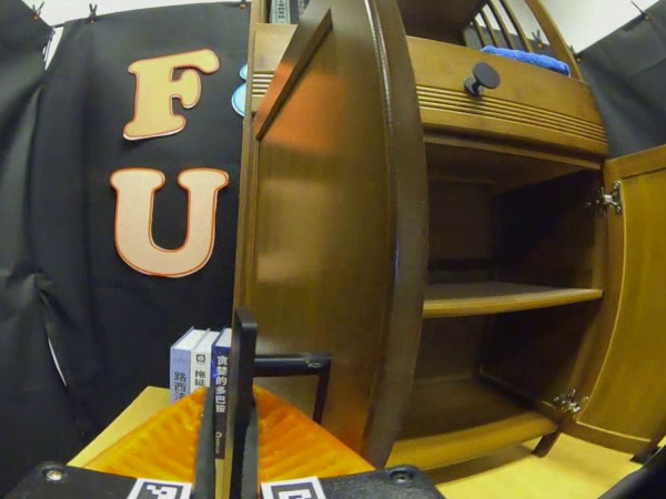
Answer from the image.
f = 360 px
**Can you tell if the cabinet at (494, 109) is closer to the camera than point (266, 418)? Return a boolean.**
false

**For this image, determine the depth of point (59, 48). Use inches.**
28.1 inches

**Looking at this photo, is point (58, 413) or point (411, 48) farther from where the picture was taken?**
point (58, 413)

